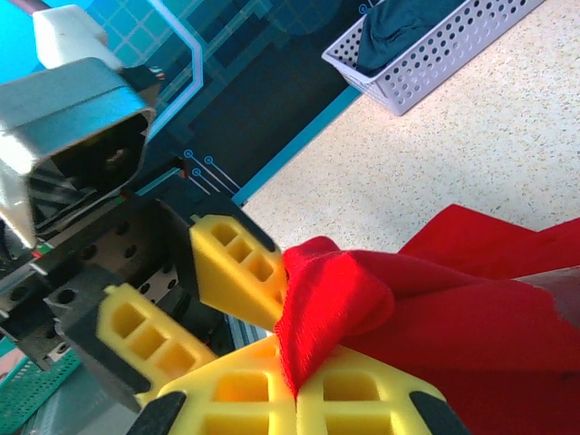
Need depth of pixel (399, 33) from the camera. 59.8 cm.
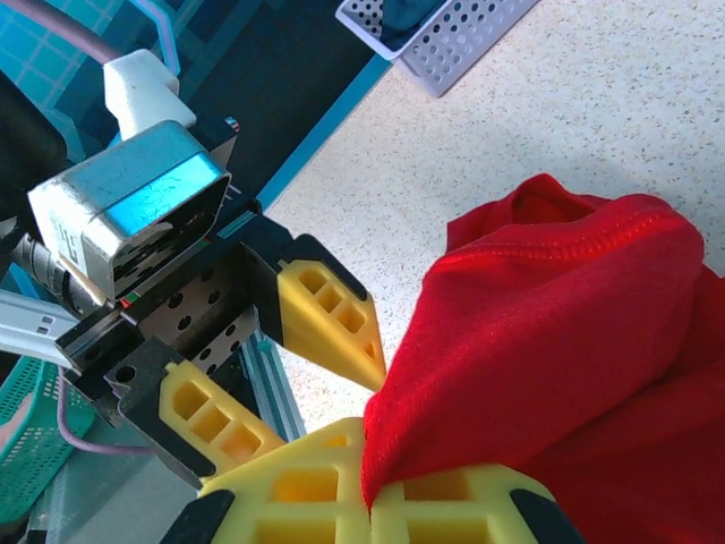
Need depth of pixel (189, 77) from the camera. 63.2 cm.
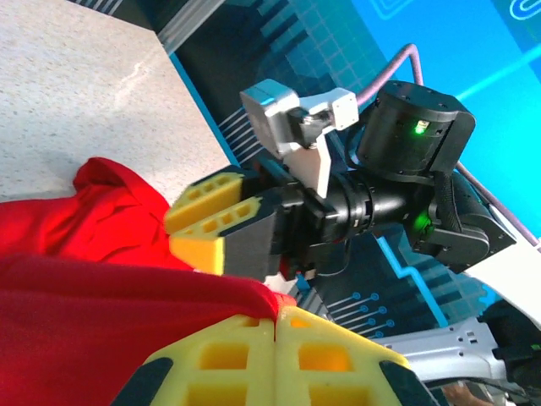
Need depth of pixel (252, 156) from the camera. 83.2 cm.
